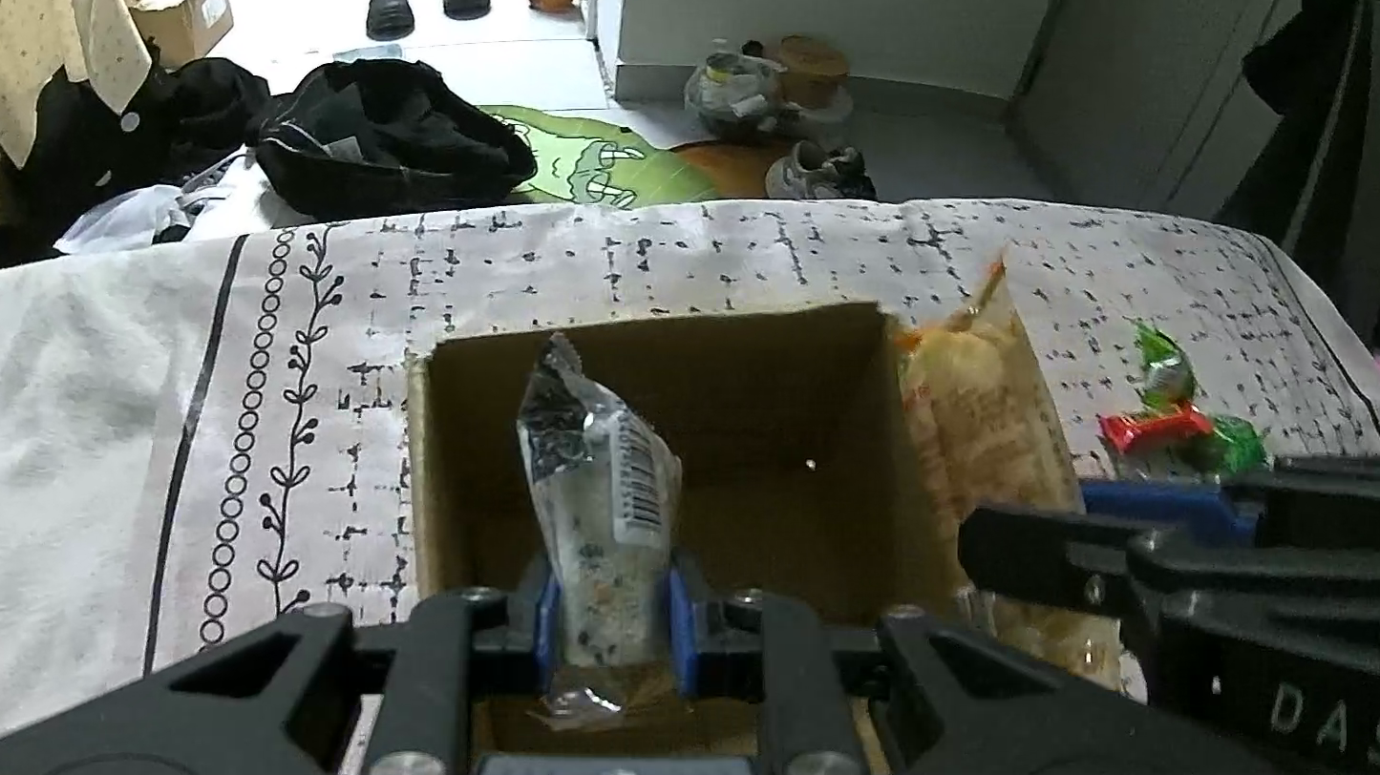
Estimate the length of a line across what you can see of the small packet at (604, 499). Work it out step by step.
Physical size ≈ 6.7 cm
Opposite edges: (592, 380), (625, 706)
Apparent size = √((625 − 592)² + (706 − 380)²) = 328 px
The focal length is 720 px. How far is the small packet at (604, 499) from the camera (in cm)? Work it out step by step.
Distance from the camera = focal length × physical size / apparent size = 720 × 6.7 / 328 = 14.7 cm
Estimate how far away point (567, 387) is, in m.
0.148
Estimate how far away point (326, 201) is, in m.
0.825
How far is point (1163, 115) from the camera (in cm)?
92.0
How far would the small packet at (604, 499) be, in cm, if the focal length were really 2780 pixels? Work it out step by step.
Distance from the camera = focal length × physical size / apparent size = 2780 × 6.7 / 328 = 56.8 cm
